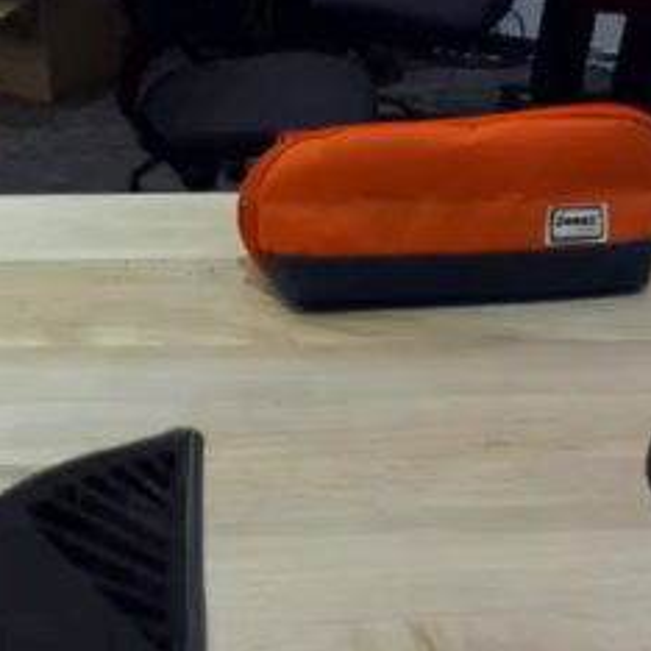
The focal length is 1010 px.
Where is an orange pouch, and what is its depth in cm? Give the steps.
Position in the image: (471, 210)
Edges: (450, 119), (461, 303)
Size in pixels = √((461 − 450)² + (303 − 119)²) = 184 px
True size ≈ 9.9 cm
Depth = focal length × true size / size in pixels = 1010 × 9.9 / 184 = 54.3 cm
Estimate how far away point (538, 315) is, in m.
0.547
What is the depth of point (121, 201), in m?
0.664
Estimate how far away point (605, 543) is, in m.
0.412
